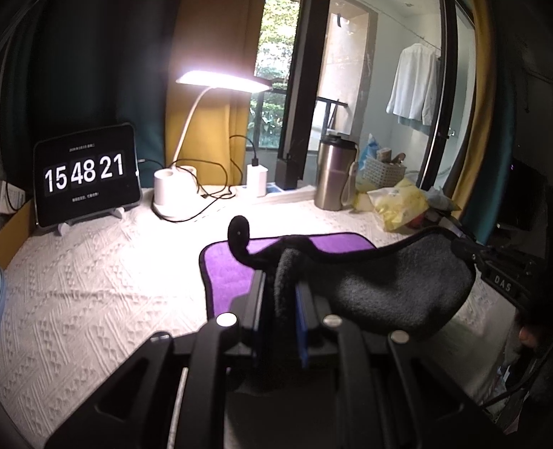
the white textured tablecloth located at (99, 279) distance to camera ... 8.6 in.
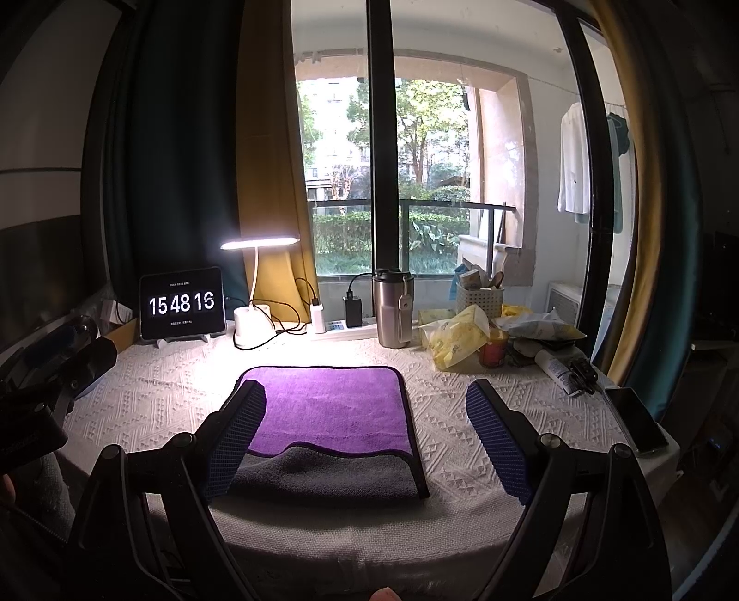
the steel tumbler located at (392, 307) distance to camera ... 23.4 in.
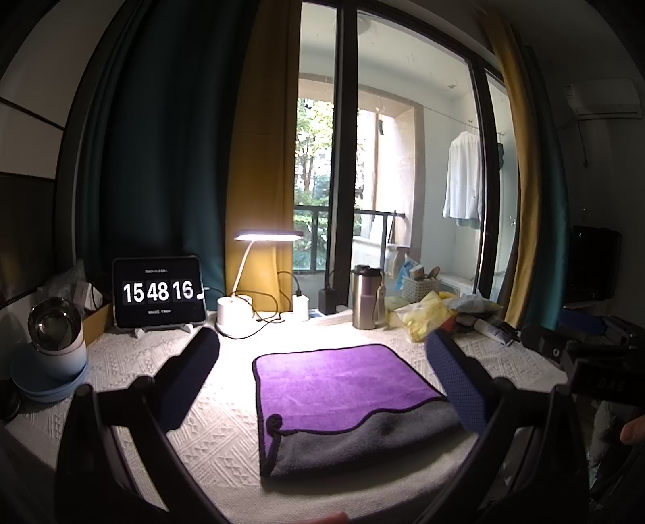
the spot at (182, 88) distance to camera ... 18.4 in.
